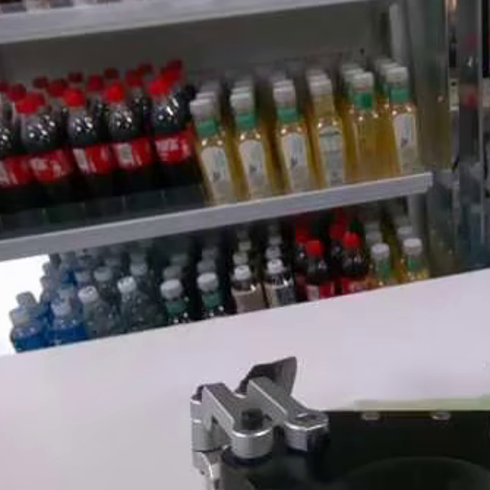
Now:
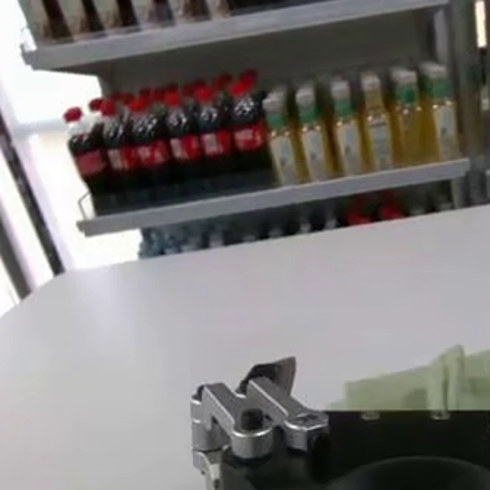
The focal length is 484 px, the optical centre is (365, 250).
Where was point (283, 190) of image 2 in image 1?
[216, 209]
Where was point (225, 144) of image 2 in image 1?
[144, 155]
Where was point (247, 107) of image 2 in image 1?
[171, 110]
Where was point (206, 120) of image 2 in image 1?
[119, 126]
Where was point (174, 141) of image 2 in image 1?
[78, 151]
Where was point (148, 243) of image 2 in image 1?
[53, 265]
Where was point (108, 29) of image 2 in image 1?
out of view
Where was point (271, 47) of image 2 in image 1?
[199, 34]
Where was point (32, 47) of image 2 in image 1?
out of view
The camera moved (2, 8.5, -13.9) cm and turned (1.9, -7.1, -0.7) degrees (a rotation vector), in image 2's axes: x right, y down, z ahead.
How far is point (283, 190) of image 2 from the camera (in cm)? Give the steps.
In image 1: (216, 209)
Lens distortion: small
With the camera's turn undone = (216, 209) rotated by (-1.9, 7.1, 0.7) degrees = (280, 225)
Shift in y = 225 − 190 = 35 px
Pixels from centre = 225 − 250 = -25 px
Depth = (focal length × move down − pixels from centre × move ahead) / shift = (484 × 8.5 − (-25) × (-13.9)) / 35 = (4114 − 347.5) / 35 = 3766.5 / 35 = 107.6 cm
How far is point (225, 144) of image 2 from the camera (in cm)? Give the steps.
In image 1: (144, 155)
Lens distortion: small
With the camera's turn undone = (144, 155) rotated by (-1.9, 7.1, 0.7) degrees = (215, 173)
Shift in y = 173 − 144 = 29 px
Pixels from centre = 173 − 250 = -77 px
Depth = (focal length × move down − pixels from centre × move ahead) / shift = (484 × 8.5 − (-77) × (-13.9)) / 29 = (4114 − 1070.3) / 29 = 3043.7 / 29 = 105.0 cm
